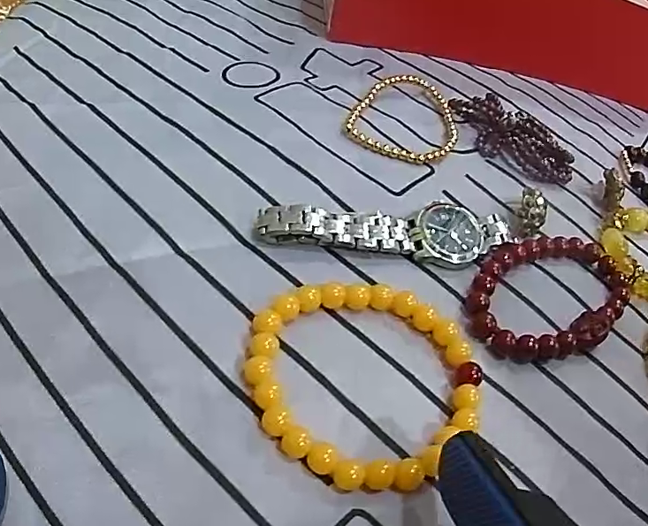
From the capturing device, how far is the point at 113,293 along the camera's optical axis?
0.147 metres

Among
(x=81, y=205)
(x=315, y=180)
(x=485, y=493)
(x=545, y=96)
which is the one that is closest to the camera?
(x=485, y=493)

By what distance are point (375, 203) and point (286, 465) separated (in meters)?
0.100

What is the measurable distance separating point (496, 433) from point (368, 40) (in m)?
0.213

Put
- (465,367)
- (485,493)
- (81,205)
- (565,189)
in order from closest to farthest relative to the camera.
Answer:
1. (485,493)
2. (465,367)
3. (81,205)
4. (565,189)

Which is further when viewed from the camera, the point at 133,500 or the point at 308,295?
the point at 308,295

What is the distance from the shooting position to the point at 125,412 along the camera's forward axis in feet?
0.408

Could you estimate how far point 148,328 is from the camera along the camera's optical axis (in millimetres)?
142

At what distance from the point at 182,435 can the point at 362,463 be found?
0.044 metres

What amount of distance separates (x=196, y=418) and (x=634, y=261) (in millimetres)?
171

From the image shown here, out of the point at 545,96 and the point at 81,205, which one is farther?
the point at 545,96

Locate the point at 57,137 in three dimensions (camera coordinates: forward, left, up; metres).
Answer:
(0.187, 0.101, 0.050)

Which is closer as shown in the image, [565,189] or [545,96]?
[565,189]

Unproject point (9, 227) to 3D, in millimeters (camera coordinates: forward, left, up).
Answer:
(155, 101, 12)

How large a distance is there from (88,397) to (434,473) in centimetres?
8.8

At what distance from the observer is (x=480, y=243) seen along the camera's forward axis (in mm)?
181

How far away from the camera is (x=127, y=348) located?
137mm

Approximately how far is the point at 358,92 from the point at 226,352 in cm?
14.8

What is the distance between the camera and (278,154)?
20.0 centimetres

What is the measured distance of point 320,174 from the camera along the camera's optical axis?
196mm

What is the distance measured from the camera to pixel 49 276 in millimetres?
146

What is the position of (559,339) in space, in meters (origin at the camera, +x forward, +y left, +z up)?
(0.160, -0.075, -0.023)

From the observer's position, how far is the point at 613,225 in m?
0.210
